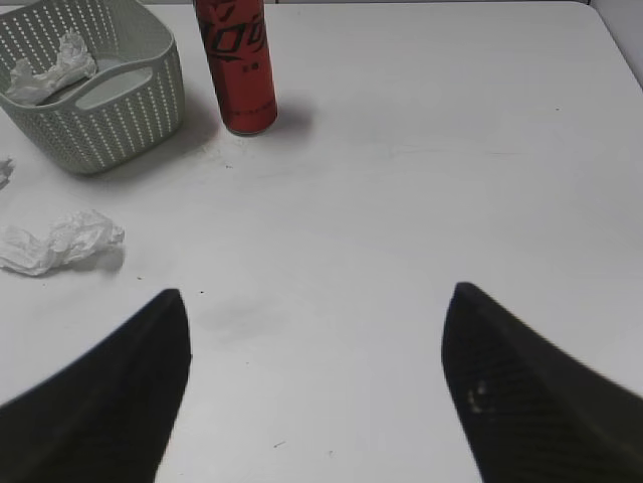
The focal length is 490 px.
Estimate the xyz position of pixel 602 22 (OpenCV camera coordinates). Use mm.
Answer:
(321, -231, 573)

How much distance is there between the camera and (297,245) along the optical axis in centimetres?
39.5

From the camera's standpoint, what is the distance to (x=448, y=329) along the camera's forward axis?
118mm

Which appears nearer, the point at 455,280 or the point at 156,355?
the point at 156,355

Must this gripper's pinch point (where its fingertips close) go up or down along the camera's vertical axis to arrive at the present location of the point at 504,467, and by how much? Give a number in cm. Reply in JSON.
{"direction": "down", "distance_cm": 1.9}

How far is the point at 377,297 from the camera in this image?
0.362 m

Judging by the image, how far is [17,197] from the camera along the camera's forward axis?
442 millimetres

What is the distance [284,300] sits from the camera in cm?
36.4

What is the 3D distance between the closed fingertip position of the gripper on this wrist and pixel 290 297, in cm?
24.7

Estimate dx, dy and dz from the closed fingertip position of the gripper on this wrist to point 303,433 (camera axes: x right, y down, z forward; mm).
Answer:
(-11, 104, 184)

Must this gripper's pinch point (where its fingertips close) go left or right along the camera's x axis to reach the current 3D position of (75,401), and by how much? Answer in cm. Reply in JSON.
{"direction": "left", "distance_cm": 3.5}

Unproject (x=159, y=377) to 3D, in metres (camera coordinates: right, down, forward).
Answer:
(-0.033, 0.031, 0.100)

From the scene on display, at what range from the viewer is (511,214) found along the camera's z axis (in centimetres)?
40.4

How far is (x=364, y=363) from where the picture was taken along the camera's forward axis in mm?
331

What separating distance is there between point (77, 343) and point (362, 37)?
0.435m

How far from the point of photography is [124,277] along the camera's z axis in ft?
1.258

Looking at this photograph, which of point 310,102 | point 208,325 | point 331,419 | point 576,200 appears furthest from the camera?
point 310,102

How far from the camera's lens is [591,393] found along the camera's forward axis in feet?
0.247

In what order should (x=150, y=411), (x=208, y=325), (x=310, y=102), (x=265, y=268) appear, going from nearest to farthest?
(x=150, y=411) → (x=208, y=325) → (x=265, y=268) → (x=310, y=102)

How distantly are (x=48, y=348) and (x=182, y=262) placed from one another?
0.352 feet

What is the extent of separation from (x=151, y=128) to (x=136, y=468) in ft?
1.322

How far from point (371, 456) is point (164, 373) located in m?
0.229

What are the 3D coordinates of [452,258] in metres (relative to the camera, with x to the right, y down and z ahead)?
(0.099, 0.027, 0.380)

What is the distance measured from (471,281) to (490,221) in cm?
6.1

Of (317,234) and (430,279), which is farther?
(317,234)

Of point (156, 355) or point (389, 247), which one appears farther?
point (389, 247)

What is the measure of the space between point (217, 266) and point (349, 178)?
0.139 m
